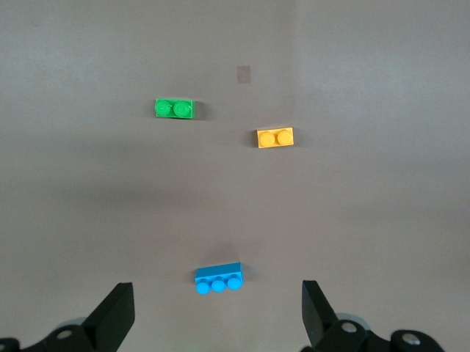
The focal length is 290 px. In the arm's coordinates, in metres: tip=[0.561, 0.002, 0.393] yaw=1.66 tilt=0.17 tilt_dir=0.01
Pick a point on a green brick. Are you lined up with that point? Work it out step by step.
Green brick: pixel (172, 108)
Where the gripper would land: (234, 158)
Offset right in the picture ~ -0.103 m
Offset up in the picture ~ 0.098 m
Picture right, in the arm's axes = (cos(yaw), sin(yaw)) = (cos(1.66), sin(1.66)) = (-0.089, 0.996)
Picture up, in the arm's axes = (-sin(yaw), cos(yaw)) = (-0.996, -0.089)
Move = offset right * picture right + offset up * picture up = -0.103 * (-0.089, 0.996) + 0.098 * (-0.996, -0.089) = (-0.088, -0.111) m
Goal = tip + move = (0.561, 0.002) + (-0.088, -0.111) = (0.473, -0.109) m
Distance to move = sqrt((-0.088)**2 + (-0.111)**2) = 0.142 m
Lined up (within 0.02 m)? 0.142 >= 0.02, so no
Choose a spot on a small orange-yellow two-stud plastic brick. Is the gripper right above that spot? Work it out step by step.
Small orange-yellow two-stud plastic brick: pixel (277, 137)
Where the gripper would land: (234, 158)
Offset right in the picture ~ 0.077 m
Offset up in the picture ~ 0.043 m
Picture right, in the arm's axes = (cos(yaw), sin(yaw)) = (cos(1.66), sin(1.66)) = (-0.089, 0.996)
Picture up, in the arm's axes = (-sin(yaw), cos(yaw)) = (-0.996, -0.089)
Move = offset right * picture right + offset up * picture up = 0.077 * (-0.089, 0.996) + 0.043 * (-0.996, -0.089) = (-0.050, 0.073) m
Goal = tip + move = (0.561, 0.002) + (-0.050, 0.073) = (0.511, 0.075) m
Distance to move = sqrt((-0.050)**2 + 0.073**2) = 0.088 m
Lined up (within 0.02 m)? 0.088 >= 0.02, so no
